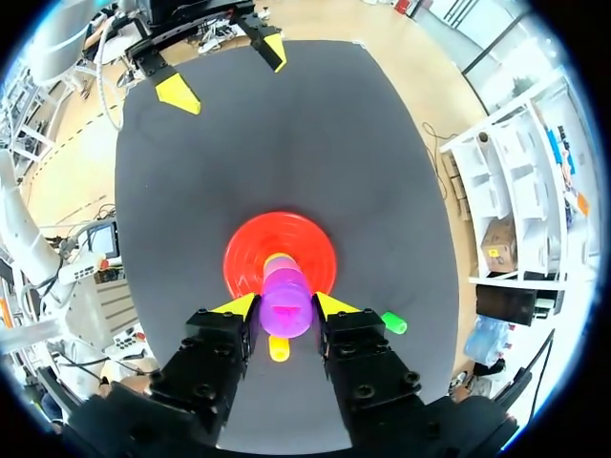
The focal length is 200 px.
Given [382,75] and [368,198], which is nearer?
[368,198]

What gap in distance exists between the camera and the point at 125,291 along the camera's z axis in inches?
17.57

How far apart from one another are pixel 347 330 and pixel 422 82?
90.16 inches

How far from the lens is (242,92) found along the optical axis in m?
0.34

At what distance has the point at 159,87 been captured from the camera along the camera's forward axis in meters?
0.10

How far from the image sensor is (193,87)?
327mm

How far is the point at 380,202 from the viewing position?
1.118 feet

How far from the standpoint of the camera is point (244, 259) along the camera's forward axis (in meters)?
0.28

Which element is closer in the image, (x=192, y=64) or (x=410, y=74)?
(x=192, y=64)

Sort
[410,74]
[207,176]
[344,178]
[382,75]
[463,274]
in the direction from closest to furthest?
[207,176] < [344,178] < [382,75] < [463,274] < [410,74]

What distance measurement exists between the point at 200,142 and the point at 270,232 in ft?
0.69

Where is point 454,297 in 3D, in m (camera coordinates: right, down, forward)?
(0.388, 0.179, 0.344)

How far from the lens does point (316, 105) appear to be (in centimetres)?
34.8

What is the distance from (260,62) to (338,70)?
182 millimetres

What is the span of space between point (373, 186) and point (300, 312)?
30.9cm

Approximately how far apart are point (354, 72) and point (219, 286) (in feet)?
1.78

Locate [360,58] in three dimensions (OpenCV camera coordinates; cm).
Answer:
(17.8, -43.6, 38.1)

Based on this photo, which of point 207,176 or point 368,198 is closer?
point 207,176

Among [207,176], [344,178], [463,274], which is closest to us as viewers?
[207,176]

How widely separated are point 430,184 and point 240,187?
38.5cm

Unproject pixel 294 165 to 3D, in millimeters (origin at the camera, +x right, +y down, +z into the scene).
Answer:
(2, -96, 330)

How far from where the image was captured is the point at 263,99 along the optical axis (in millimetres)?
338

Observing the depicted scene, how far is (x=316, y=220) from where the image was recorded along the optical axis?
1.067 ft
